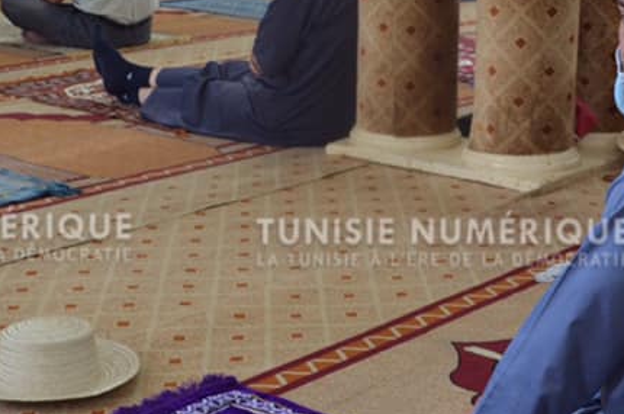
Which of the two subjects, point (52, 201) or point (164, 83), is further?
point (164, 83)

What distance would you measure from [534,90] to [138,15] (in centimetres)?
272

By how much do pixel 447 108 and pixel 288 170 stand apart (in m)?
0.59

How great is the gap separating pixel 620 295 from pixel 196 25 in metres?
5.86

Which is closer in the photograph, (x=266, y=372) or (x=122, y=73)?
(x=266, y=372)

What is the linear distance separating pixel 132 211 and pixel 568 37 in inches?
56.1

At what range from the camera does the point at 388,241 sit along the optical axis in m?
3.76

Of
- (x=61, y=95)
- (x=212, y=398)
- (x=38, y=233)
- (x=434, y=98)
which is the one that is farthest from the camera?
(x=61, y=95)

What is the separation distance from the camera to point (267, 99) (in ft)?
15.7

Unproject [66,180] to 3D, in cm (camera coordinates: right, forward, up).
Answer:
(-75, 433, 8)

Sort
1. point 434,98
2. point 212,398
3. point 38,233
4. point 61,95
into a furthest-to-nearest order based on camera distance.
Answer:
point 61,95 → point 434,98 → point 38,233 → point 212,398

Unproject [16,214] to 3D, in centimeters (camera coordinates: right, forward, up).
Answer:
(-82, 396, -2)

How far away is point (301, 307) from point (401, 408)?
0.62 metres

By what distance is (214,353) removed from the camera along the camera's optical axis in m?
2.94

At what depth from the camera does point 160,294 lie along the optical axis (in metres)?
3.32

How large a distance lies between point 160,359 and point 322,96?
204 cm

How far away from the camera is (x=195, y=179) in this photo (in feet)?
14.4

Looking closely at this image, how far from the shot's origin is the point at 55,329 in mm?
2682

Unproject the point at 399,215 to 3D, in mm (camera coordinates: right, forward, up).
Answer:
(252, 3984, -25)

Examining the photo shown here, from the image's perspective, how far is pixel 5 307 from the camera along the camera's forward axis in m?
3.24

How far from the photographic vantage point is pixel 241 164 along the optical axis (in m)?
4.58

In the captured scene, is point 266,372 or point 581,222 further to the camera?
point 581,222

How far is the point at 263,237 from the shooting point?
377 cm
